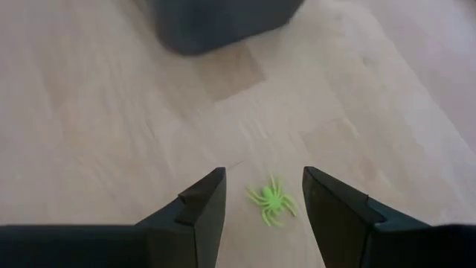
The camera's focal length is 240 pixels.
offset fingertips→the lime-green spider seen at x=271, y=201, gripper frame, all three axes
1.3 cm to the right, then 4.8 cm down, then 4.9 cm forward.
